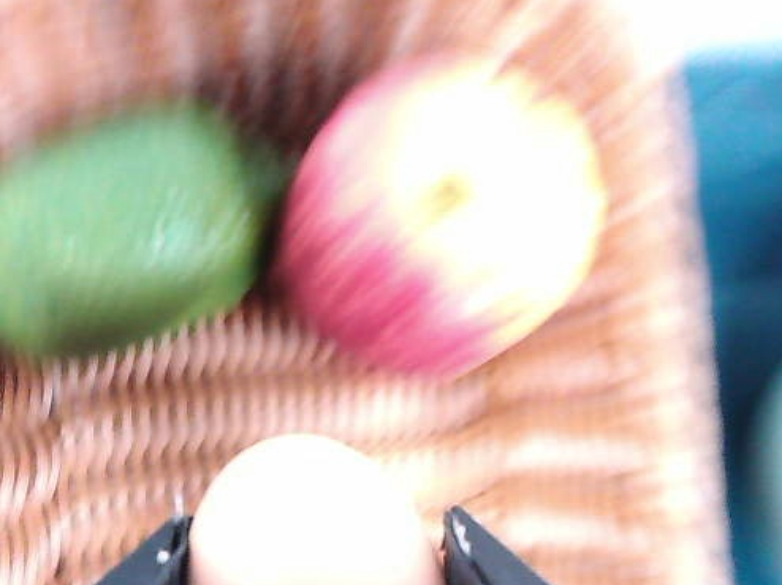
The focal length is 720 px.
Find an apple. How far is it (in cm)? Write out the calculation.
Position in the image: (447, 201)
Endpoints: (318, 134), (566, 299)
Size in the image = √((566 - 318)² + (299 - 134)²) = 298 px
Real size ≈ 7.0 cm
Distance = focal length × real size / size in the image = 720 × 7.0 / 298 = 16.9 cm
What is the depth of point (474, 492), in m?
0.223
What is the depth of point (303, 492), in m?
0.109
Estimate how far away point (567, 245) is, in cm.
16.3
